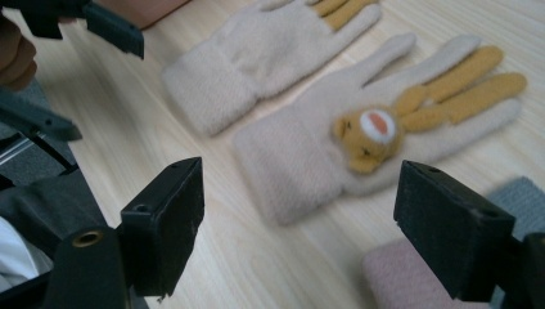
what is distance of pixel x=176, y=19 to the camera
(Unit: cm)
27.9 centimeters
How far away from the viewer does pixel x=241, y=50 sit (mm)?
224 millimeters
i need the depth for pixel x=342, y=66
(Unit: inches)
8.9 inches
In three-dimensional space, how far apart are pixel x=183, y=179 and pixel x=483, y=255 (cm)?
7.8 centimeters
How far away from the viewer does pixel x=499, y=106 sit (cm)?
18.6 centimeters
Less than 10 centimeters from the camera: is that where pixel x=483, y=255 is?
yep
